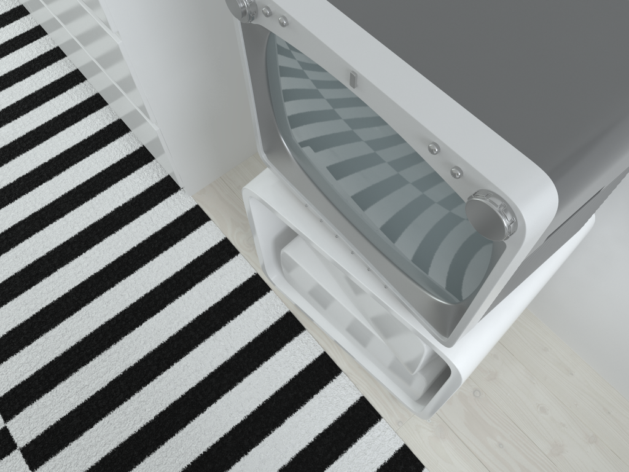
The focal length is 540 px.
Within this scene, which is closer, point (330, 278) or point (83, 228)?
point (330, 278)

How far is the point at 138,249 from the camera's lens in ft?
4.47

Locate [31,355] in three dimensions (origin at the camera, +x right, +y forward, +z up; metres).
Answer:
(-0.65, 1.24, -0.27)

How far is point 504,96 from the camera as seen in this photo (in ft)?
1.54

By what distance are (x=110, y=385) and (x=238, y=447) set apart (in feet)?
1.05

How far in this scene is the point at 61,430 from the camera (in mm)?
1164

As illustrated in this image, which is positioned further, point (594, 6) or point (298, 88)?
point (298, 88)

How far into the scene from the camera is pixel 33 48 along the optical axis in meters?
1.70

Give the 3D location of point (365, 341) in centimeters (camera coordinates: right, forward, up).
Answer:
(10, 104, -20)

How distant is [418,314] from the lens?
0.73 metres

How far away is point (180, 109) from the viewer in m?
1.19

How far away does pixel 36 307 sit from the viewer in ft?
4.26

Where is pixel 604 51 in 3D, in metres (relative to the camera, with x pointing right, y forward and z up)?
(0.26, 0.49, 0.17)

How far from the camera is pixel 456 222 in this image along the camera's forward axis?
0.54 meters

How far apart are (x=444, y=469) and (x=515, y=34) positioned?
902 mm

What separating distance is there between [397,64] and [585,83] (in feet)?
0.54

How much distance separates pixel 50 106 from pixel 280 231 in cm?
93

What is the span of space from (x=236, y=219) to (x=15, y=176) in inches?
24.6

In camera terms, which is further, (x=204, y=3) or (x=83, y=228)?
(x=83, y=228)

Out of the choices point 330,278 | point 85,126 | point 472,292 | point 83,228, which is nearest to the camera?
point 472,292

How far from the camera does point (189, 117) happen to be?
122cm

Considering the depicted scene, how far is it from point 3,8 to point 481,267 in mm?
1885

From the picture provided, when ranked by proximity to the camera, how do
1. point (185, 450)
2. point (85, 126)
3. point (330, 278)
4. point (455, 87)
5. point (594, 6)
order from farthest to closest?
1. point (85, 126)
2. point (185, 450)
3. point (330, 278)
4. point (594, 6)
5. point (455, 87)
